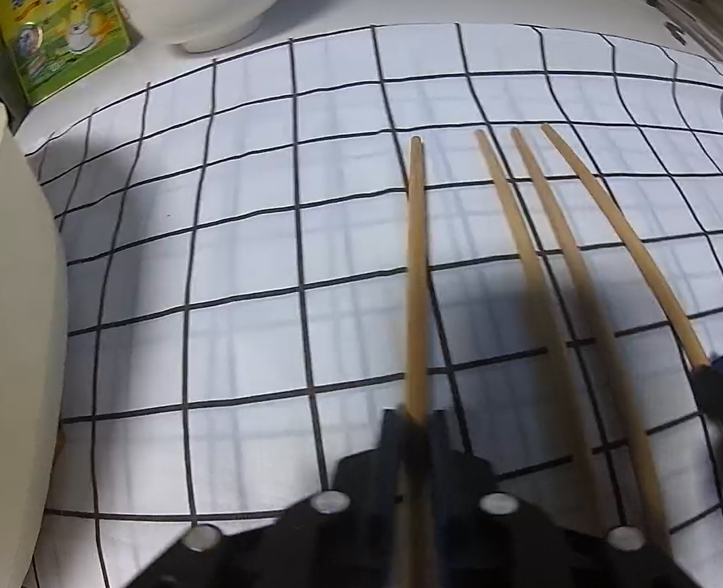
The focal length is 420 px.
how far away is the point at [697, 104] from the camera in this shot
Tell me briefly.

Looking through the camera, the point at [697, 104] is about 187 mm away.

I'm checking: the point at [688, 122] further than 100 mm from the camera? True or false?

true

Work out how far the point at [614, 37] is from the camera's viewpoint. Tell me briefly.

The distance between the lens and the point at [614, 37] is 187 mm.

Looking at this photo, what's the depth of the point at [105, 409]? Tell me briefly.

Measured from the camera, the point at [105, 409] is 138 mm away.

